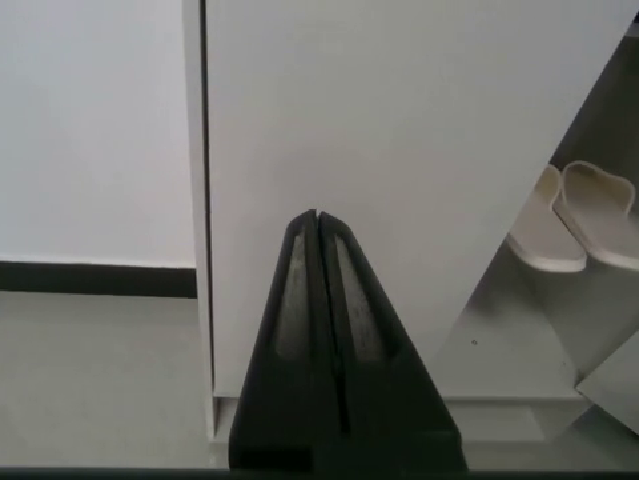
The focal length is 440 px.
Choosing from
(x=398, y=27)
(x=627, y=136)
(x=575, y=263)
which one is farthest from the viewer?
(x=627, y=136)

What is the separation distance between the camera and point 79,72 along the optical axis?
1.153ft

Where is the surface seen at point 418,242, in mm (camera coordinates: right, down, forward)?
(54, 1, 247)

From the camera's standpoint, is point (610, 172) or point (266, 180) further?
point (610, 172)

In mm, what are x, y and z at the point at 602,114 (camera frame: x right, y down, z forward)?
(260, -117, 428)

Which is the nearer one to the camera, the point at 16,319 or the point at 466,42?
the point at 466,42

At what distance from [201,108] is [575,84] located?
0.159 metres

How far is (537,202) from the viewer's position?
0.353 metres

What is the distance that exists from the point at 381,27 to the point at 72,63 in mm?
298

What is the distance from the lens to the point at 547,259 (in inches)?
11.68

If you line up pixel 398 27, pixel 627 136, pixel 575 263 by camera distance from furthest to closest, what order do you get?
pixel 627 136
pixel 575 263
pixel 398 27

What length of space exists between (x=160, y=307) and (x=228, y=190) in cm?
36.1

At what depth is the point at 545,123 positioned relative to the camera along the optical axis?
207 millimetres

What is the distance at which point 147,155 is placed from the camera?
40.7 cm

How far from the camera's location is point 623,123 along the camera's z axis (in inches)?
15.89

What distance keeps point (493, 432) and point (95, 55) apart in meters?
0.523

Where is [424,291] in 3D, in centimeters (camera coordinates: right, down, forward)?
(6.4, 3.2, 27.8)

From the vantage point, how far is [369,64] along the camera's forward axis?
0.175 metres

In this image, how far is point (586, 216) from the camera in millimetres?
343

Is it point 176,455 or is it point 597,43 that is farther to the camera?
point 176,455

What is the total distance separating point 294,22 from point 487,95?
0.089 m

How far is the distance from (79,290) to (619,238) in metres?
0.534

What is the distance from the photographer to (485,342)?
444 millimetres
